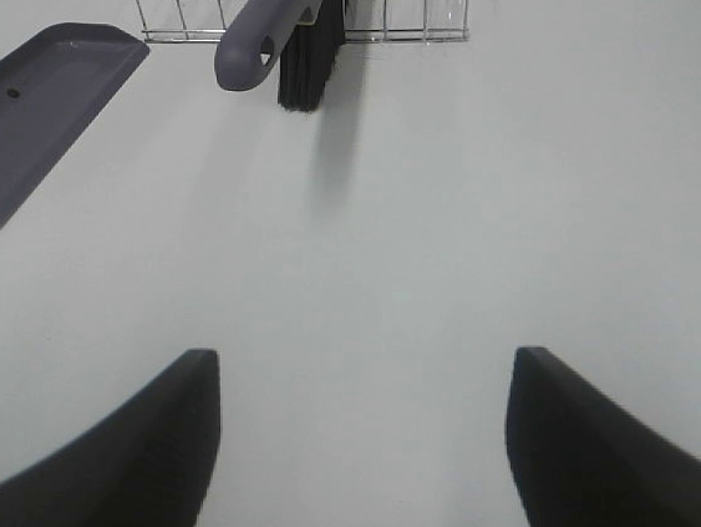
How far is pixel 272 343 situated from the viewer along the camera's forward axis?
38.8 cm

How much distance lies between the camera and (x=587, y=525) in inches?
3.47

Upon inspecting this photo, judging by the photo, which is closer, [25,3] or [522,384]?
[522,384]

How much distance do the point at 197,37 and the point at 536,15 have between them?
0.320 metres

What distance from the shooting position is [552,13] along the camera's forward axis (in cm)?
58.0

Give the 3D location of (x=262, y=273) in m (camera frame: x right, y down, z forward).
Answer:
(-0.059, 0.007, 0.419)

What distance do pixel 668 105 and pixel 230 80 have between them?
364mm

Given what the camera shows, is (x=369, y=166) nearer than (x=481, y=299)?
No

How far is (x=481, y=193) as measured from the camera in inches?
17.78

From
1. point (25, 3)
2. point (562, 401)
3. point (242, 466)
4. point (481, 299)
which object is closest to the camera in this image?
point (562, 401)

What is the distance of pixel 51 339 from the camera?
0.397 metres

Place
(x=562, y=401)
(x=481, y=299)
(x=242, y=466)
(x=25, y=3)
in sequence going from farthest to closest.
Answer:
(x=25, y=3)
(x=481, y=299)
(x=242, y=466)
(x=562, y=401)

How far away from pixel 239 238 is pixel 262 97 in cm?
15.3

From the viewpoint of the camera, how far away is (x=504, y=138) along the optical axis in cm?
48.4

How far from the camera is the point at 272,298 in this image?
40.7 cm

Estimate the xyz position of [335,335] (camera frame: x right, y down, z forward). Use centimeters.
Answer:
(-0.9, 4.5, 38.9)

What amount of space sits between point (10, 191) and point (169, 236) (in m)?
0.132

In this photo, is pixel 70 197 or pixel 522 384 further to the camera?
pixel 70 197

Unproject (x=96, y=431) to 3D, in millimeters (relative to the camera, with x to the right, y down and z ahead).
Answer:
(-35, 23, 88)

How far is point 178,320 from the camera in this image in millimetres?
400

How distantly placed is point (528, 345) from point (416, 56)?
296 millimetres

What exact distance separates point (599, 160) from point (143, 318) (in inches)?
13.58

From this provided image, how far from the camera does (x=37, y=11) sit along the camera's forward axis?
613mm
